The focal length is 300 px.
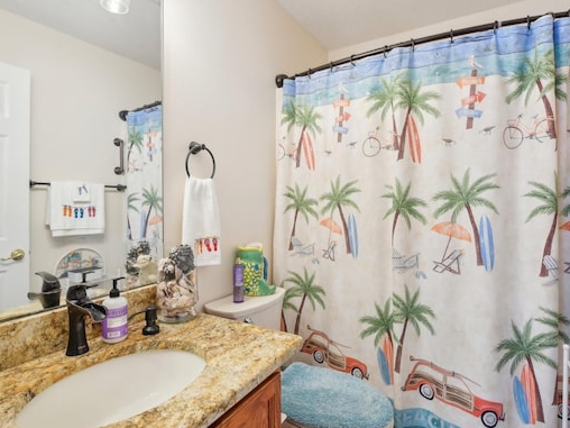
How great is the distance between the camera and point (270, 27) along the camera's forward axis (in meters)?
1.75

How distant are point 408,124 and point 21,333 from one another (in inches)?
65.2

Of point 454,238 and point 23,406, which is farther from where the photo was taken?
point 454,238

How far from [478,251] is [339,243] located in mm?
646

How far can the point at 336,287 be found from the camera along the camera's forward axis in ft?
5.44

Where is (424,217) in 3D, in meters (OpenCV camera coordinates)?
(0.67, 0.01, 1.42)

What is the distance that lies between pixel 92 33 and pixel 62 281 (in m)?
0.83

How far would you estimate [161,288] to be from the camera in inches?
43.3

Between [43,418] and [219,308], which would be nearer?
[43,418]

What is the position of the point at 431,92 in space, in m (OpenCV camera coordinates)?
(0.69, -0.57, 1.39)

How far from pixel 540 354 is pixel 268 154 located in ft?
5.13

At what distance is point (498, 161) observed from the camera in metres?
1.28

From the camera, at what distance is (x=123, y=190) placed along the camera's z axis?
108 cm

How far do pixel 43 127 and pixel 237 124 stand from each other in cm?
85

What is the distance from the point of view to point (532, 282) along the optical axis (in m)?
1.22

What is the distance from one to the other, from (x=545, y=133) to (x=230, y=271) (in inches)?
59.0

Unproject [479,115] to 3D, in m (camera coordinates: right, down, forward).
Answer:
(0.86, -0.44, 1.30)

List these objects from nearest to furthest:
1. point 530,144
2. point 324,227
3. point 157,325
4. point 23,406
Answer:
point 23,406 → point 157,325 → point 530,144 → point 324,227

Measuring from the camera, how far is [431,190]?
1401 millimetres

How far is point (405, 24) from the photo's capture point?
202cm

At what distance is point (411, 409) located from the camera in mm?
1474

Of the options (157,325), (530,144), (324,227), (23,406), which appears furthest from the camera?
(324,227)

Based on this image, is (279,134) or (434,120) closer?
(434,120)
